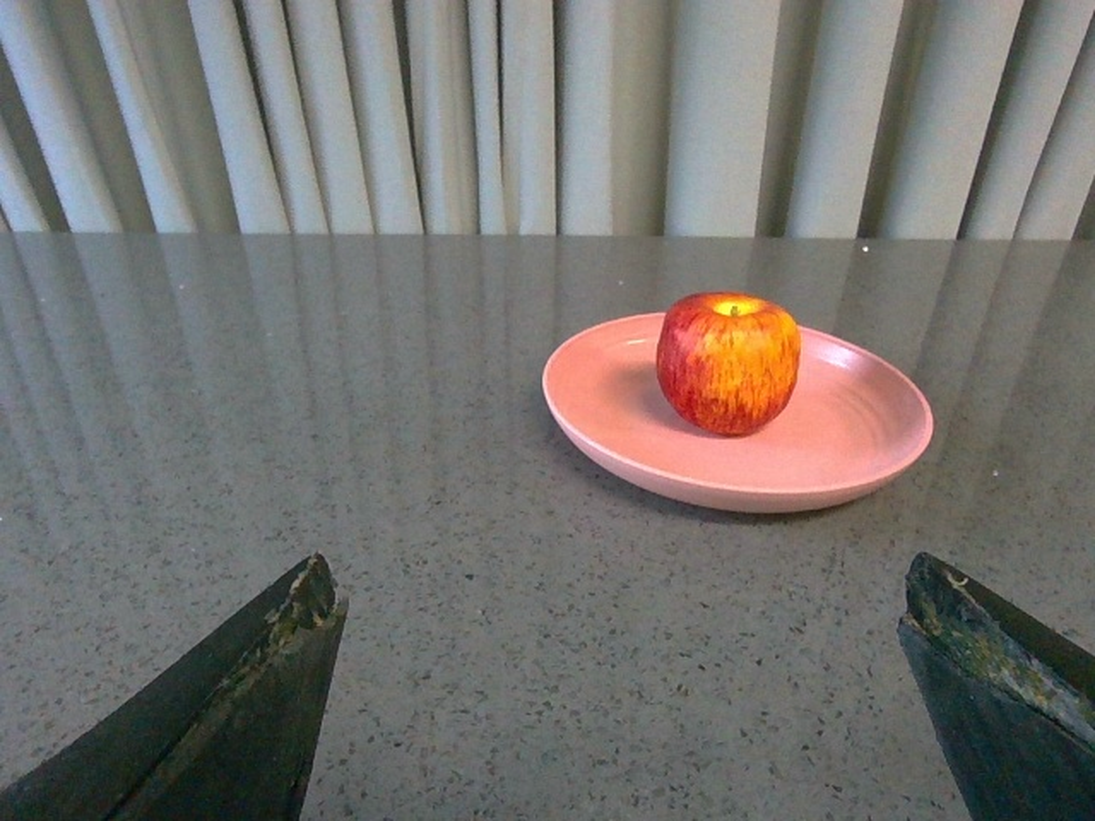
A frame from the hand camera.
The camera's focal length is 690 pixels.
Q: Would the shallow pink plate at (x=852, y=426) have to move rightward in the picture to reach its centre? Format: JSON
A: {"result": "no"}
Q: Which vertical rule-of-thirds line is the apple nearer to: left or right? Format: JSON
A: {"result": "right"}
